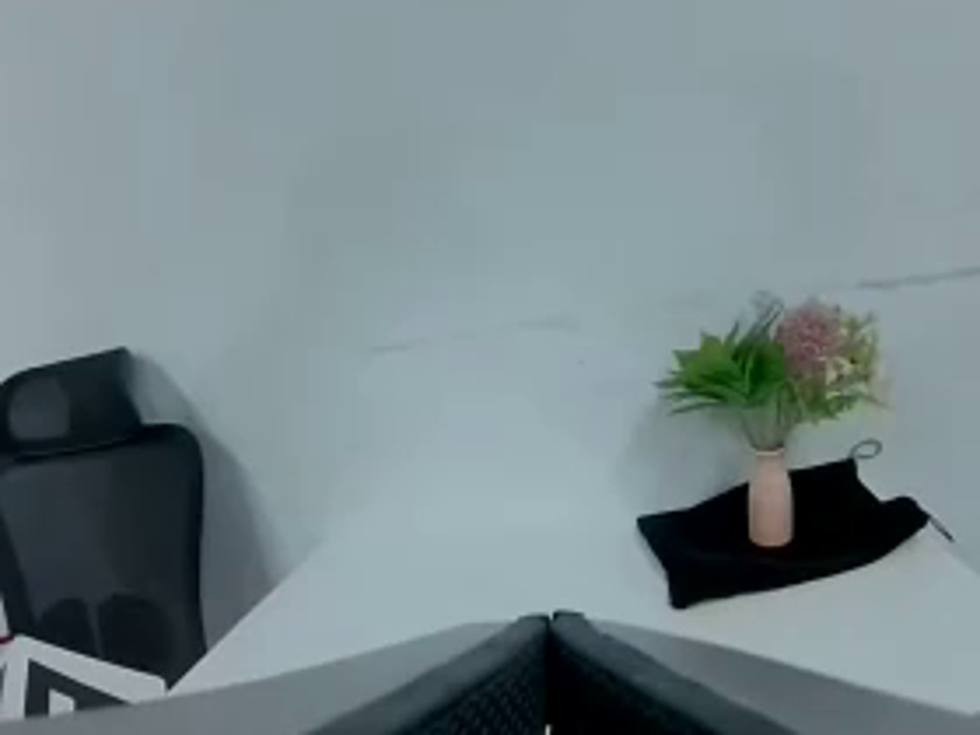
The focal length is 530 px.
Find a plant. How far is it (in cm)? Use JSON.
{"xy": [782, 369], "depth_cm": 57.8}
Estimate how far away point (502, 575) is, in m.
0.656
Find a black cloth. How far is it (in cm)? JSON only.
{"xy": [845, 530], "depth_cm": 60.4}
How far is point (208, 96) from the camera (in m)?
0.724
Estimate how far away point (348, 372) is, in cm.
77.0
